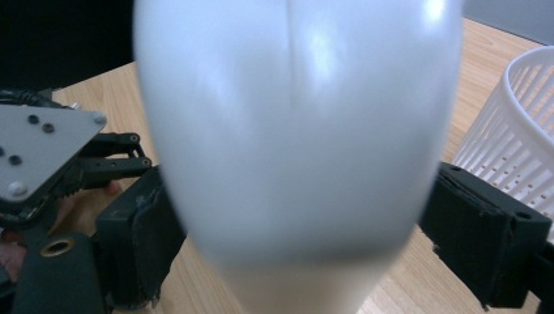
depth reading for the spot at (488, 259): 2.6in
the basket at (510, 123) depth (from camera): 6.8in
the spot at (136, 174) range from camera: 8.7in
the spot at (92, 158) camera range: 7.9in
